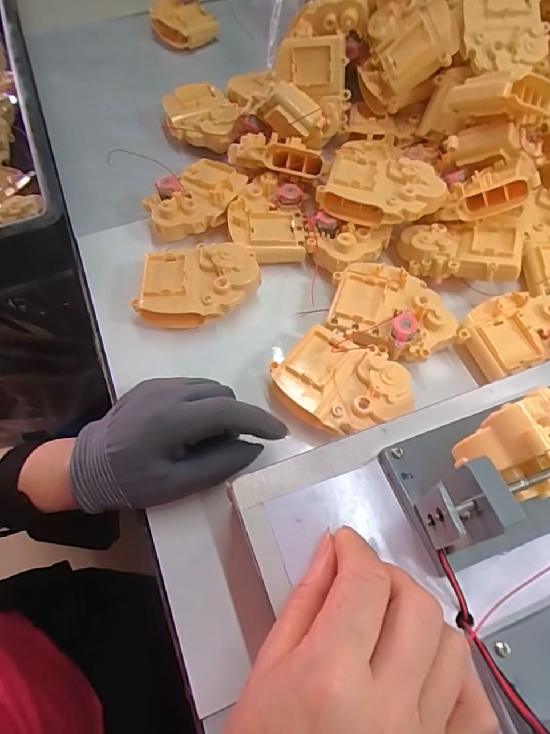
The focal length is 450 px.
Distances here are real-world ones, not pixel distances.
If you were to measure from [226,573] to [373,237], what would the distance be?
289mm

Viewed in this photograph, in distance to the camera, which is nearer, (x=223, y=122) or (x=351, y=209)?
(x=351, y=209)

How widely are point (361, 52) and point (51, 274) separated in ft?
1.29

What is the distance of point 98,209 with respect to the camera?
17.67 inches

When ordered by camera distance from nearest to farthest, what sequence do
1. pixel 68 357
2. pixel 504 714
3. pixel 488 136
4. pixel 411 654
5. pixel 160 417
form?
pixel 411 654 → pixel 504 714 → pixel 160 417 → pixel 488 136 → pixel 68 357

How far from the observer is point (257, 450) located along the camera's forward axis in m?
0.29

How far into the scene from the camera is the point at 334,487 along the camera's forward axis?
24.9 centimetres

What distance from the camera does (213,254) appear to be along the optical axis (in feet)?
1.22

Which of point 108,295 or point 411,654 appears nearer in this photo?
point 411,654

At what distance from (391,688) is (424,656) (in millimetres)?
18

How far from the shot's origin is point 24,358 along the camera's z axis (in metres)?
0.59

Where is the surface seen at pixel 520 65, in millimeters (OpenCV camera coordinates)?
(210, -257, 384)

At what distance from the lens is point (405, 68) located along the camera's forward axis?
0.41 metres

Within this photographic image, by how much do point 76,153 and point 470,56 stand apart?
0.40 m

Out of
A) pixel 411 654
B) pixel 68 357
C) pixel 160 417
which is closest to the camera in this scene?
pixel 411 654

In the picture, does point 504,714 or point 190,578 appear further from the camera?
point 190,578

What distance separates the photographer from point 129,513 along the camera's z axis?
48.9cm

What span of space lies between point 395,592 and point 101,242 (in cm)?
38.7

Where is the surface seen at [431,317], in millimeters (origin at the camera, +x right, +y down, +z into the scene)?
(119, -38, 343)

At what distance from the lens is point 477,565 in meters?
0.23

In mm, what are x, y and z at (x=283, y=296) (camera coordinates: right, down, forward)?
(7, -62, 396)

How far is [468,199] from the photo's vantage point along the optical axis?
38.0 cm

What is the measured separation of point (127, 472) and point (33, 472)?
71 mm
